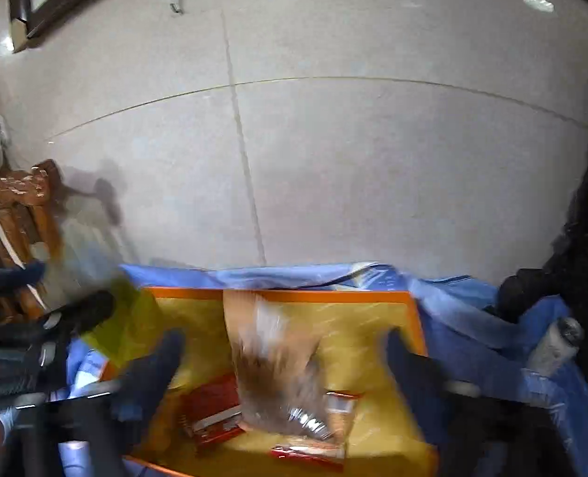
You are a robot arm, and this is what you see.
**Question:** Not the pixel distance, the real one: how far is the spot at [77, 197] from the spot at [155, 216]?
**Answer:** 22.0 centimeters

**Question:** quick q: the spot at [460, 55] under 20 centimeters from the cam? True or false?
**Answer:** false

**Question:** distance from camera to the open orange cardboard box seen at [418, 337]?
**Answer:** 26.2 centimeters

